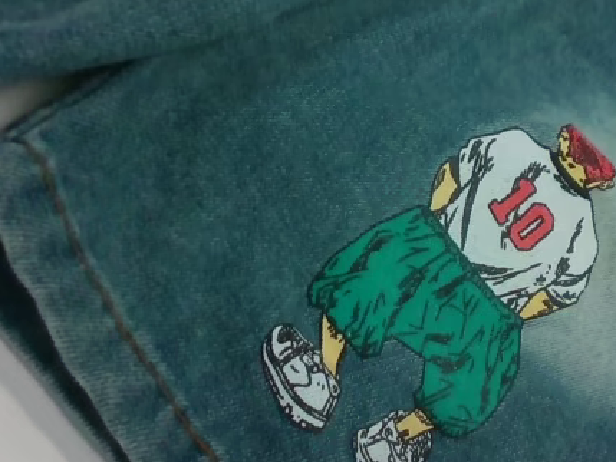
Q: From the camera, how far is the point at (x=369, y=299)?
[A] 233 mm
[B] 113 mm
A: A
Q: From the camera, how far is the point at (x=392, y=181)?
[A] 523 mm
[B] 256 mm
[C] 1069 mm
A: B
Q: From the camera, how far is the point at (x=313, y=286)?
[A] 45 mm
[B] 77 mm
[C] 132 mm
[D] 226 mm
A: D
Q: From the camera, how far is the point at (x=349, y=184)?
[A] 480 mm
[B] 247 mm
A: B
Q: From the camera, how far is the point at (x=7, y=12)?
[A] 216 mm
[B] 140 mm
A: A
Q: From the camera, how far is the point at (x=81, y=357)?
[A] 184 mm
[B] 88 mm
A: A
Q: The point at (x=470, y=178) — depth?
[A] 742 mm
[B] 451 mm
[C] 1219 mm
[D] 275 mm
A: D
